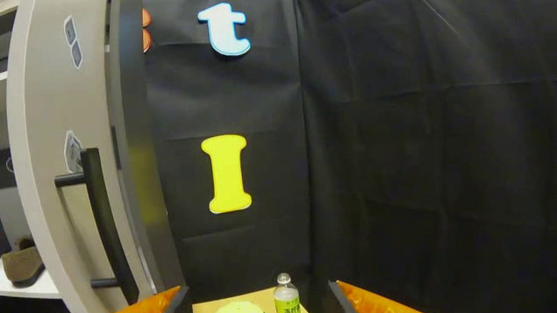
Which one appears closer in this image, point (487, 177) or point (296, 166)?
point (487, 177)

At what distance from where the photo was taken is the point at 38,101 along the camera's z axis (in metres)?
0.14

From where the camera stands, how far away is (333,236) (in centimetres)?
107.3

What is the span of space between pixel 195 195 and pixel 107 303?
810 mm

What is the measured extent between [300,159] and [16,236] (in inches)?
42.54

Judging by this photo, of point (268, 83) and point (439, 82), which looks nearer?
point (439, 82)

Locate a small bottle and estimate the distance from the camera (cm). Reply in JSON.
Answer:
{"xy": [288, 302], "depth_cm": 60.1}

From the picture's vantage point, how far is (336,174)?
40.89 inches

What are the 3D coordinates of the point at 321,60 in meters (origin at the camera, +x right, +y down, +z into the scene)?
(0.171, -0.421, 1.021)

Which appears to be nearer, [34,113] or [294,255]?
[34,113]

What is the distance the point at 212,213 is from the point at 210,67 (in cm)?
62.7

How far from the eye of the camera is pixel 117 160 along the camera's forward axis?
1.169 feet

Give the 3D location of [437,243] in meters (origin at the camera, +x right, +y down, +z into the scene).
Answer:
(0.447, 0.266, 0.660)

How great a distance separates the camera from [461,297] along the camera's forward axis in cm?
56.8

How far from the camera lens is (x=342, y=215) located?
1.02 m

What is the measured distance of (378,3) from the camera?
2.359 feet

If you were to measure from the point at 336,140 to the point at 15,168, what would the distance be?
970 mm

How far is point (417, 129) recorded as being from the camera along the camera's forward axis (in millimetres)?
702
